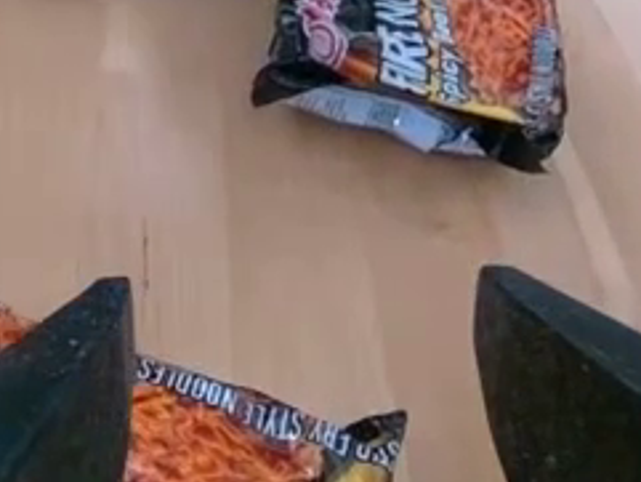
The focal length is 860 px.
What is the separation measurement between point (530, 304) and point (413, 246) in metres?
0.201

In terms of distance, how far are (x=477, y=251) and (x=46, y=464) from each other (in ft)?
0.807

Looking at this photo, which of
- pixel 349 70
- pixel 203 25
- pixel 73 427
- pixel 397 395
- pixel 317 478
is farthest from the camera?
pixel 203 25

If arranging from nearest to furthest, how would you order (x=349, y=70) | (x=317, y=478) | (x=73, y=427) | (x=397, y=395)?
(x=73, y=427) → (x=317, y=478) → (x=397, y=395) → (x=349, y=70)

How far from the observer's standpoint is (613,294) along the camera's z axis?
11.97 inches

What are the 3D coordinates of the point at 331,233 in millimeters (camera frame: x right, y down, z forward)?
(2, -3, 295)

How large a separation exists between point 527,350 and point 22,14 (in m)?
0.300

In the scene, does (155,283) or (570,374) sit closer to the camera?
(570,374)

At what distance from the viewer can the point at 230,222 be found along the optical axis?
0.288 metres

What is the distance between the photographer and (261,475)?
0.670 ft

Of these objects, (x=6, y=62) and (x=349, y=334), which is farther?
(x=6, y=62)

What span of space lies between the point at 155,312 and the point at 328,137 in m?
0.105

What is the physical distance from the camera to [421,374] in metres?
0.265

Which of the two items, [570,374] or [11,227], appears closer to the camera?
[570,374]

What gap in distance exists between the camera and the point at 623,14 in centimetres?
42.9

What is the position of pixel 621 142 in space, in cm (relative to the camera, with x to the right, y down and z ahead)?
(11.8, -4.0, 36.1)

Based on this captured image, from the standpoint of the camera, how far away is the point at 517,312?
0.098 m

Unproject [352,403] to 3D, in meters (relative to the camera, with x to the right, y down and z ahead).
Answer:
(0.008, 0.046, 0.253)

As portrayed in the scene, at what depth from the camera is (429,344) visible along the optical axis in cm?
27.3

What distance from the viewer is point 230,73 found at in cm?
33.9

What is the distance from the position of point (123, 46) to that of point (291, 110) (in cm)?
7.3

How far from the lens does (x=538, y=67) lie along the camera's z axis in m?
0.328
